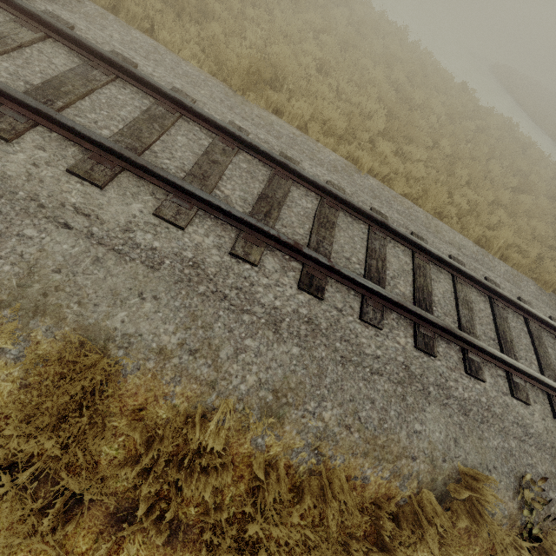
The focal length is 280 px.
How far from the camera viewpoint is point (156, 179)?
3.46 metres

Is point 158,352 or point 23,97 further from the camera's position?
point 23,97

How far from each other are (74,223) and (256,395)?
2689mm

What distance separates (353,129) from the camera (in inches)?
291

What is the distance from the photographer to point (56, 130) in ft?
10.5

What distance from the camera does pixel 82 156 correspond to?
3.21m

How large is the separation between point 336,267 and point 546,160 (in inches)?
771

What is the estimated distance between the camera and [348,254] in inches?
175

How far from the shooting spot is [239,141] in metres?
4.44

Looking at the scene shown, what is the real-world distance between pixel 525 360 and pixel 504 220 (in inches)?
224

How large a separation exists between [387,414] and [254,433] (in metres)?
1.74

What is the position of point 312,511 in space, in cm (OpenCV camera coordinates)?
(39, 262, 312)

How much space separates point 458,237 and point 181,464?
710 centimetres

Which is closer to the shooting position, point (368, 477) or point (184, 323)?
point (184, 323)

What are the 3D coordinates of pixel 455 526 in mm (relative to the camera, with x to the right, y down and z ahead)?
(2274, 3186, 3559)

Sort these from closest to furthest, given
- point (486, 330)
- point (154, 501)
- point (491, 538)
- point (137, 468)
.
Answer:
point (137, 468) < point (154, 501) < point (491, 538) < point (486, 330)

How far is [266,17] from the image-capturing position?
8.20 meters

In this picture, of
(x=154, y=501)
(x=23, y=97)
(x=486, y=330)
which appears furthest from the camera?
(x=486, y=330)

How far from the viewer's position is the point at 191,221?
3.49 metres

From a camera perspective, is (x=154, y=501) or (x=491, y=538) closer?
(x=154, y=501)

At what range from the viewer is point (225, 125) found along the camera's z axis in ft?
14.1

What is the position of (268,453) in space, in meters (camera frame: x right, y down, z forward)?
(-0.10, 1.92, 3.04)

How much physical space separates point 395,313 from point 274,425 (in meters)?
2.45
